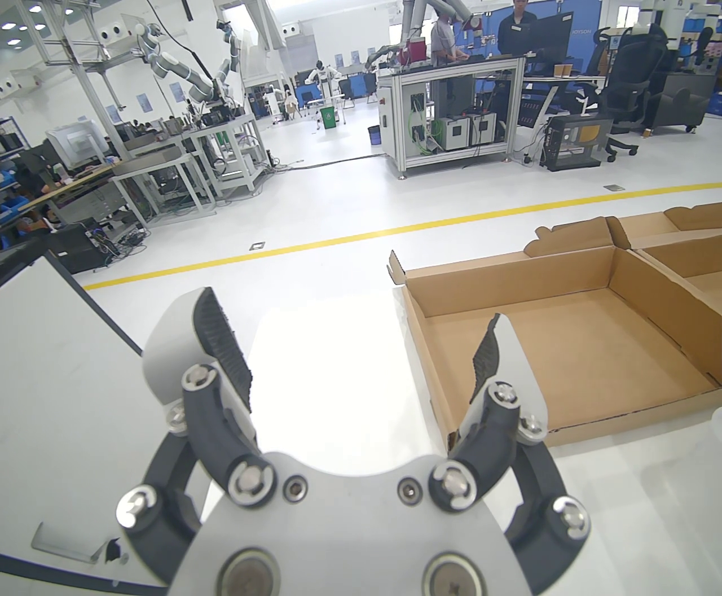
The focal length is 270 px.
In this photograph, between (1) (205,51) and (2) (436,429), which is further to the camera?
(1) (205,51)

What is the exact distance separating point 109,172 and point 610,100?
5.301m

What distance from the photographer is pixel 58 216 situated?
8.050 ft

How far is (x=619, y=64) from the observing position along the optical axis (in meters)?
1.989

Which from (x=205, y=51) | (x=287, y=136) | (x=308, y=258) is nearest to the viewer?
(x=308, y=258)

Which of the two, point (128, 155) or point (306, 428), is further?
point (128, 155)

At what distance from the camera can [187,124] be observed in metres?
3.089

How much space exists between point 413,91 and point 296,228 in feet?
5.668

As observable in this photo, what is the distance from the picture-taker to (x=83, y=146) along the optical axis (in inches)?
109.12

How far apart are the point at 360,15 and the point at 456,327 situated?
6905 millimetres

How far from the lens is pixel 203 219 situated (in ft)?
9.931

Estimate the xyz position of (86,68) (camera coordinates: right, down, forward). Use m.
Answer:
(-3.202, -2.814, 2.831)

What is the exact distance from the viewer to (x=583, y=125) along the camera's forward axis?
2237 mm

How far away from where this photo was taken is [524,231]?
1.760m

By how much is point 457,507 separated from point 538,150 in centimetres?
357.5

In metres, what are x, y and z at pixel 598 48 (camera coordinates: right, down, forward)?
(2.067, -2.120, 1.949)

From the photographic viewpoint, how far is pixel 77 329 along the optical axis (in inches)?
15.99

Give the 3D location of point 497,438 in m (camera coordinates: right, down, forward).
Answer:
(0.041, 0.038, 0.073)

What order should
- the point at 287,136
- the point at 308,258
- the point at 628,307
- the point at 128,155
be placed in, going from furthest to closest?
the point at 287,136 → the point at 128,155 → the point at 308,258 → the point at 628,307

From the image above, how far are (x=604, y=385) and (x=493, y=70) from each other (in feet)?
10.268

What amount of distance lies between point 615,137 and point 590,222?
3973mm

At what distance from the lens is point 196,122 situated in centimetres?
302.8

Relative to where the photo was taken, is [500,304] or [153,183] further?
[153,183]
